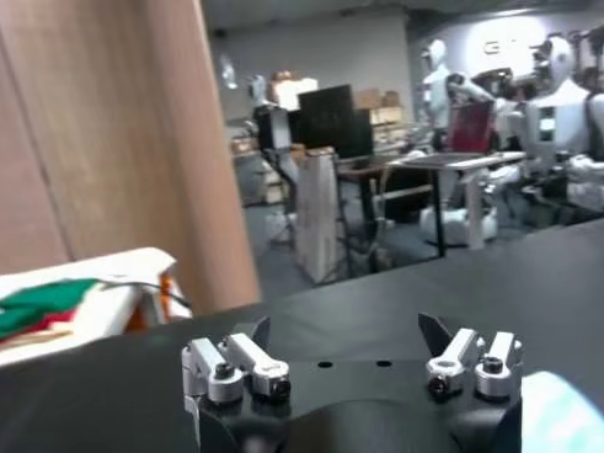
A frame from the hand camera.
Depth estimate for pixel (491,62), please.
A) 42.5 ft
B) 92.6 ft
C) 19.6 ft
C
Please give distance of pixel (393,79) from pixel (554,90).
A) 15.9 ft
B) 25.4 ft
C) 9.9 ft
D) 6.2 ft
A
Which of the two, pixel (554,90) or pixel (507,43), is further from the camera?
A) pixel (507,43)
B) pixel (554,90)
A
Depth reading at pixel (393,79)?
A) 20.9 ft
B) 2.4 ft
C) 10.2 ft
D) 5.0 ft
A
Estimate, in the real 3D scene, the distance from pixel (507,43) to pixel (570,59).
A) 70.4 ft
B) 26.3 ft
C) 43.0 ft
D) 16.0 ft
D
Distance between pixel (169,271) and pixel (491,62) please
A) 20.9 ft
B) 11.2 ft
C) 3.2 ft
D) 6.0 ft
A
